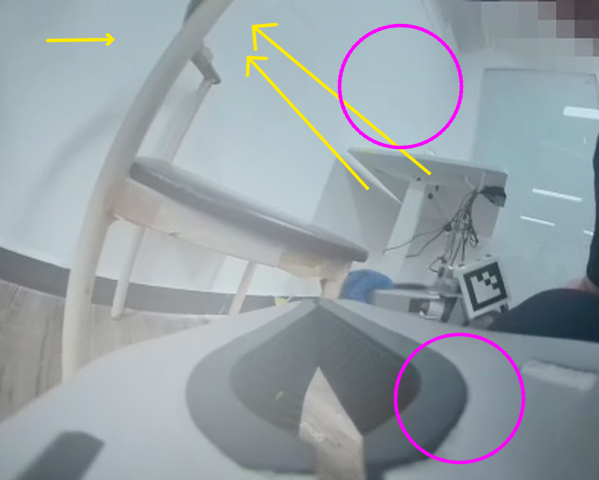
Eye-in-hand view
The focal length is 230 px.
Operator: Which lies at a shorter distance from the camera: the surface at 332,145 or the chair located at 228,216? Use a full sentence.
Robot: Comparing the surface at 332,145 and the chair located at 228,216, the smaller distance from the camera belongs to the chair located at 228,216.
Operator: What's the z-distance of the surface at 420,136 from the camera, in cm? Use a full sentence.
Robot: Measured from the camera, the surface at 420,136 is 134.6 cm away.
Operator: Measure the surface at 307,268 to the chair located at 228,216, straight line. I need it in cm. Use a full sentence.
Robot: The estimated distance from the chair located at 228,216 to the surface at 307,268 is 12.6 cm.
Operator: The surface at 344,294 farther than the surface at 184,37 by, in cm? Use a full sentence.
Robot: Subtracting the depth of the surface at 184,37 from that of the surface at 344,294 gives 17.1 cm.
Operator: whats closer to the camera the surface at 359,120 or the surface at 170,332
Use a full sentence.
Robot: Measured from the camera, the closer of the surface at 359,120 and the surface at 170,332 is the surface at 170,332.
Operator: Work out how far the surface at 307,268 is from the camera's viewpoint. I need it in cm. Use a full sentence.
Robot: The surface at 307,268 appears at a camera distance of 30.5 cm.
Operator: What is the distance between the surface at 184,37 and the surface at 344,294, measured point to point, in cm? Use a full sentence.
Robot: Taking depth into account, the surface at 184,37 and the surface at 344,294 are 37.6 cm apart.
